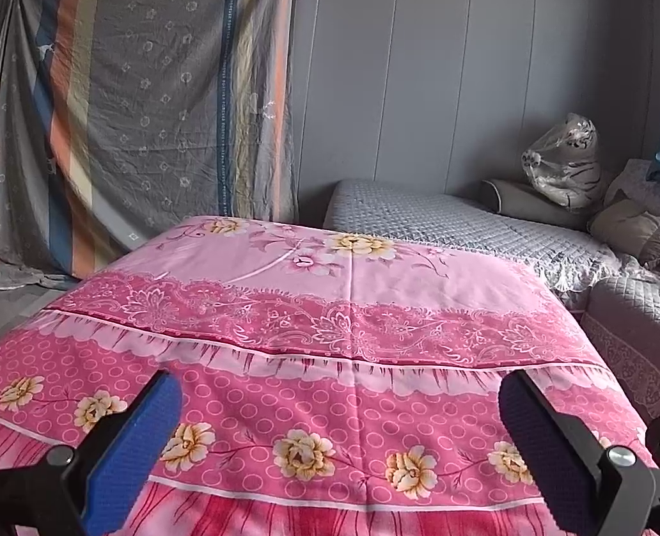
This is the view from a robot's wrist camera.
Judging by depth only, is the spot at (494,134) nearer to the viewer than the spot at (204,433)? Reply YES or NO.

NO

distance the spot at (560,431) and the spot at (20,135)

2.19 meters

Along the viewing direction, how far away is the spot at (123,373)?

0.32 meters

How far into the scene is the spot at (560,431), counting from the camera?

0.07 meters

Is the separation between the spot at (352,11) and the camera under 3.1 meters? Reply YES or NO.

YES

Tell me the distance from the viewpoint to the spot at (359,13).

1.72 meters

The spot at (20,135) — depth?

1.41 meters

